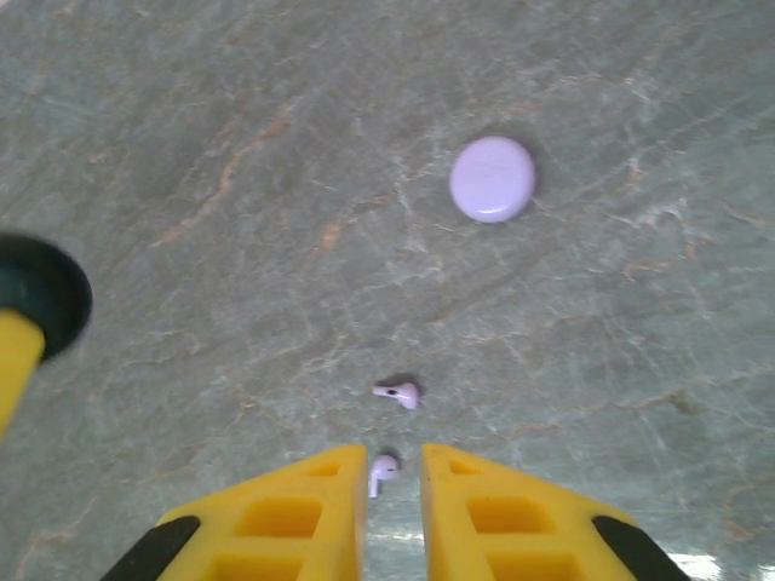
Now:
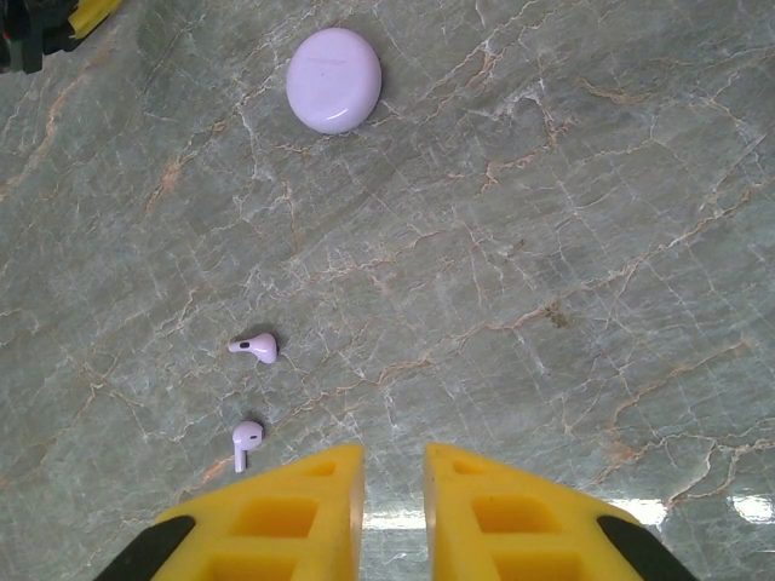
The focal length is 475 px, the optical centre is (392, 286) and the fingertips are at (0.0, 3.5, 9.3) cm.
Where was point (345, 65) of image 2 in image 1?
[507, 171]
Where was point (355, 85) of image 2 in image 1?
[513, 188]
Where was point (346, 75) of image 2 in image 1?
[507, 180]
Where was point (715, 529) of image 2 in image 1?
out of view
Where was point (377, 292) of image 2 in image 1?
[513, 360]
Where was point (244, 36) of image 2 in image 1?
[407, 127]
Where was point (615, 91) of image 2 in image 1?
[753, 216]
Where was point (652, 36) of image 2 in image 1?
out of view
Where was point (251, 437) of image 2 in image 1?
[388, 469]
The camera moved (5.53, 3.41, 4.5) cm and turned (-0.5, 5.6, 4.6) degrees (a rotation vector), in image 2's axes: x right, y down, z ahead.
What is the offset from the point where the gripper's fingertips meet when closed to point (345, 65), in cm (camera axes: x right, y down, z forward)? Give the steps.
In image 1: (507, 171)
Lens distortion: small
Corrected for the turn = (507, 171) rotated by (0.5, -5.6, -4.6) degrees = (450, 162)
Parallax in x = 450 − 345 = 105 px
Pixels from centre = 450 − 392 = 58 px
Depth = (focal length × move right − pixels from centre × move ahead) / parallax = (475 × 5.53 − 58 × 4.5) / 105 = (2626.75 − 261) / 105 = 2365.75 / 105 = 22.5 cm
Right of the camera = (x − centre x) × depth / focal length = (345 − 392) × 22.5 / 475 = -2.2 cm
Down from the camera = (y − centre y) × depth / focal length = (65 − 286) × 22.5 / 475 = -10.5 cm
Offset = (right, down, depth) − fingertips = (-2.2, -10.5, 22.5) − (0.0, 3.5, 9.3) = (-2.2, -14.0, 13.2) cm
Would the fingertips close on that exact spot? no
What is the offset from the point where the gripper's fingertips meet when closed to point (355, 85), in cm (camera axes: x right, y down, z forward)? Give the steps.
In image 1: (513, 188)
Lens distortion: small
Corrected for the turn = (513, 188) rotated by (0.5, -5.6, -4.6) degrees = (457, 178)
Parallax in x = 457 − 355 = 102 px
Pixels from centre = 457 − 392 = 65 px
Depth = (focal length × move right − pixels from centre × move ahead) / parallax = (475 × 5.53 − 65 × 4.5) / 102 = (2626.75 − 292.5) / 102 = 2334.25 / 102 = 22.9 cm
Right of the camera = (x − centre x) × depth / focal length = (355 − 392) × 22.9 / 475 = -1.8 cm
Down from the camera = (y − centre y) × depth / focal length = (85 − 286) × 22.9 / 475 = -9.7 cm
Offset = (right, down, depth) − fingertips = (-1.8, -9.7, 22.9) − (0.0, 3.5, 9.3) = (-1.8, -13.2, 13.6) cm
Would the fingertips close on that exact spot? no
